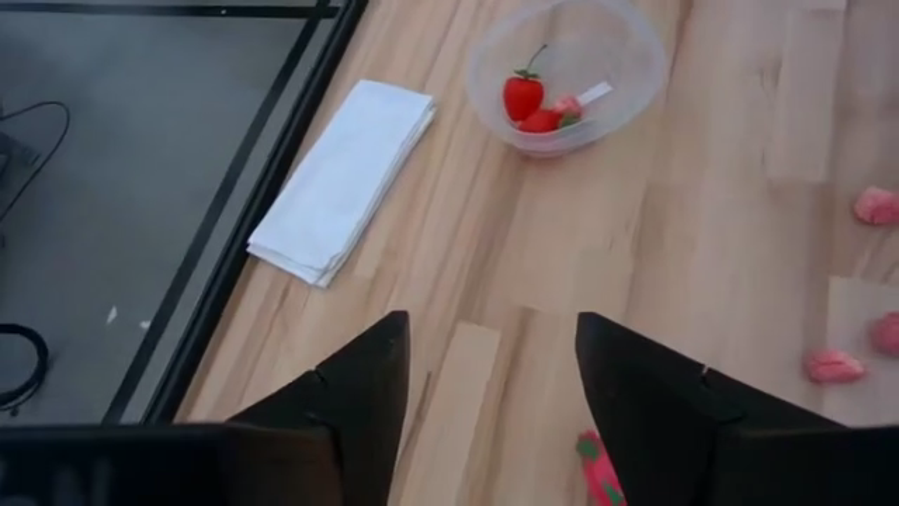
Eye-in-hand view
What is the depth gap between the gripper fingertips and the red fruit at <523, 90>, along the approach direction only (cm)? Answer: 36.7 centimetres
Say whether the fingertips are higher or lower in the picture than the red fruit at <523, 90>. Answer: Lower
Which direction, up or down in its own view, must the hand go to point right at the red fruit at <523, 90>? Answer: Up
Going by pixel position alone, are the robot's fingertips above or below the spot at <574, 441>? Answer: Above
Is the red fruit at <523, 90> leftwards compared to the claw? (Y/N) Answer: N
